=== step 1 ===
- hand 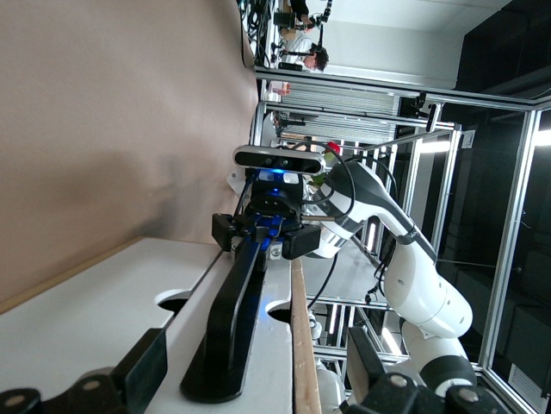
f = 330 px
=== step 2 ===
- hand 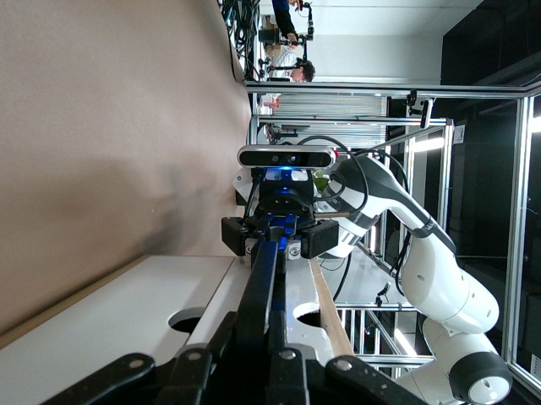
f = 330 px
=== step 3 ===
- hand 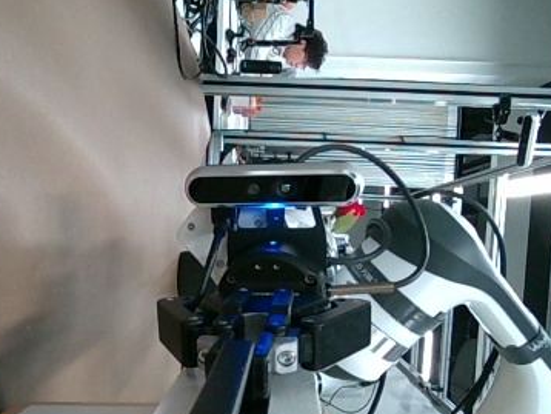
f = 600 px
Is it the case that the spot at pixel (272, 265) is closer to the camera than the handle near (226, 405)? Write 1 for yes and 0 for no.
0
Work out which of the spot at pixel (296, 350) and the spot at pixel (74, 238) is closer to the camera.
The spot at pixel (296, 350) sits closer.
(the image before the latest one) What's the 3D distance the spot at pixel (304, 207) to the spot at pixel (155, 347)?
~196 millimeters
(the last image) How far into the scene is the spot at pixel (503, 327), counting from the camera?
533 millimeters from the camera.
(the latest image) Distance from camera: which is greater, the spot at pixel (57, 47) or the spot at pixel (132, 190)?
It would be the spot at pixel (132, 190).
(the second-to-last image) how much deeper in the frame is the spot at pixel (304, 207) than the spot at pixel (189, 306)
88 millimeters more distance.
